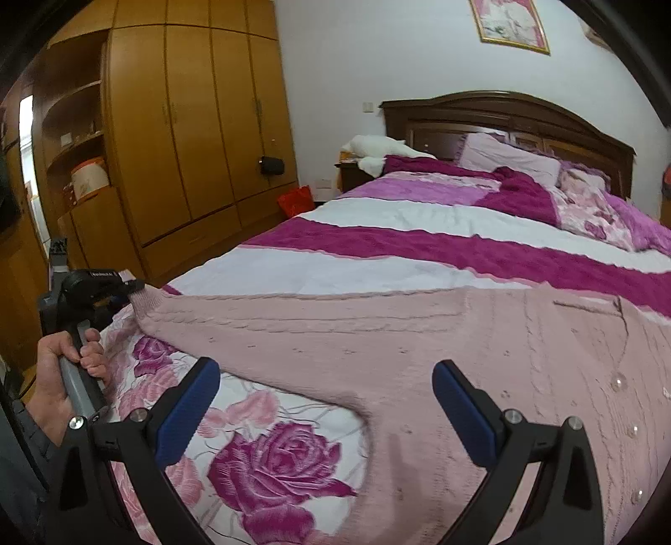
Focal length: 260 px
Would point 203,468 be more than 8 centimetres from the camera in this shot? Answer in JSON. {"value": true}
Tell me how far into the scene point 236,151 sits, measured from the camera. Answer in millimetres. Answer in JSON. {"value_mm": 1660}
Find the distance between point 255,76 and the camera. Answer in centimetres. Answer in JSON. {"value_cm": 153}
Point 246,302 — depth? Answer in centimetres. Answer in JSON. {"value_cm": 32}
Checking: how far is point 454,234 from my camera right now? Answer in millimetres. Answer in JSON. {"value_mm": 472}
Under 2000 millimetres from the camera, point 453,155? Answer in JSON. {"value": true}
